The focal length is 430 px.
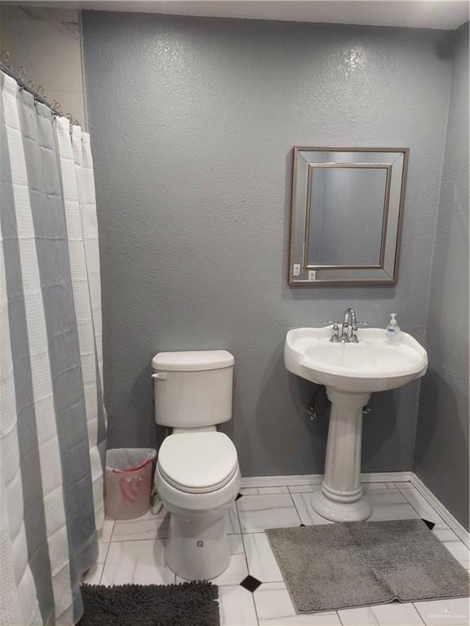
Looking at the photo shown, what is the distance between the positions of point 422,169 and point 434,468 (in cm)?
154

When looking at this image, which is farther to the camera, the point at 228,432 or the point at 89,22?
the point at 228,432

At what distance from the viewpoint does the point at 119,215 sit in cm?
208

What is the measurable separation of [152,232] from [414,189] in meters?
1.33

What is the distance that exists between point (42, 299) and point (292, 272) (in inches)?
48.4

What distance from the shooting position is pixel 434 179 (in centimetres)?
219

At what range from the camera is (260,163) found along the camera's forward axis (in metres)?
2.10

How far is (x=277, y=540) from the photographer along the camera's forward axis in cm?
198

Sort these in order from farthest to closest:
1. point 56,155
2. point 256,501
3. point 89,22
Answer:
point 256,501 → point 89,22 → point 56,155

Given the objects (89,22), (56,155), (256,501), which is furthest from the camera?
(256,501)

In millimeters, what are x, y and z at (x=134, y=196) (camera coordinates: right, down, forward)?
(-481, -559, 2070)

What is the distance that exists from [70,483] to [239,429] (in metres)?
0.97

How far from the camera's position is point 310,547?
1949mm

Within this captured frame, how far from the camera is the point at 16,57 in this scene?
193 cm

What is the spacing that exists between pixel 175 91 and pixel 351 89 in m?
0.83

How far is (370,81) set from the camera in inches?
81.8

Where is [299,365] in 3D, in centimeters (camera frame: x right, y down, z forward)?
(29, 23, 193)

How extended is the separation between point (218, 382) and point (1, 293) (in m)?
1.21

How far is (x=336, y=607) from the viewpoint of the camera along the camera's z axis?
1.64 metres

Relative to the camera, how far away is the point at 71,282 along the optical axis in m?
1.62

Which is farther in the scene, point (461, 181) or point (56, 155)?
point (461, 181)

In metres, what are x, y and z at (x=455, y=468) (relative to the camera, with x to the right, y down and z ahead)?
(1.06, 0.75, 2.09)

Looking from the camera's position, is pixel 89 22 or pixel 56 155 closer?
pixel 56 155
